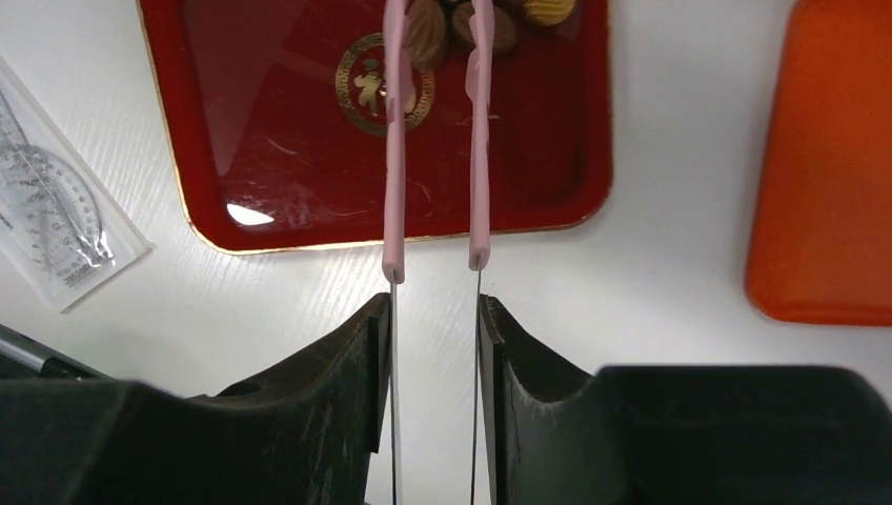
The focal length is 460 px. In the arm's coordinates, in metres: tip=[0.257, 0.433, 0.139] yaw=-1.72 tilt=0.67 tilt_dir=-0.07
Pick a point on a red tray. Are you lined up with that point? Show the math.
Red tray: pixel (267, 65)
Where the gripper would land if it went straight down: (459, 241)
Error right in the picture ≈ -0.107 m
Error up in the picture ≈ 0.099 m
Picture right, in the arm's axes = (cos(yaw), sin(yaw)) = (cos(-1.72), sin(-1.72)) = (-0.149, -0.989)
Picture up, in the arm's axes = (-sin(yaw), cos(yaw)) = (0.989, -0.149)
Move = error right × picture right + error up × picture up = -0.107 × (-0.149, -0.989) + 0.099 × (0.989, -0.149) = (0.114, 0.091) m
New position = tip + move = (0.257, 0.433) + (0.114, 0.091) = (0.371, 0.524) m
Length of the move = √(0.114² + 0.091²) = 0.146 m
Lined up (within 0.02 m)? 0.146 ≥ 0.02, so no
